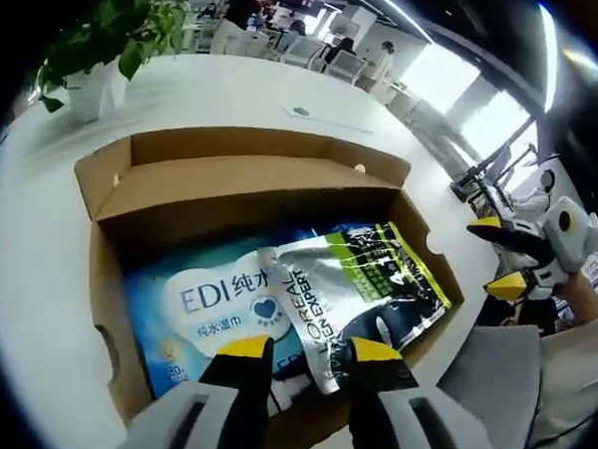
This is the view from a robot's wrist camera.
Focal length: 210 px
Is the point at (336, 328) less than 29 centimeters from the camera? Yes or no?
Yes.
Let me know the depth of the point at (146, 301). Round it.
About 12 centimeters.
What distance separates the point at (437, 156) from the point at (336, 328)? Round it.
About 293 centimeters.
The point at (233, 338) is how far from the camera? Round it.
About 13 centimeters.
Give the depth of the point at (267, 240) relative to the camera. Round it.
About 18 centimeters.
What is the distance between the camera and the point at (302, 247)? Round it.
About 18 centimeters.
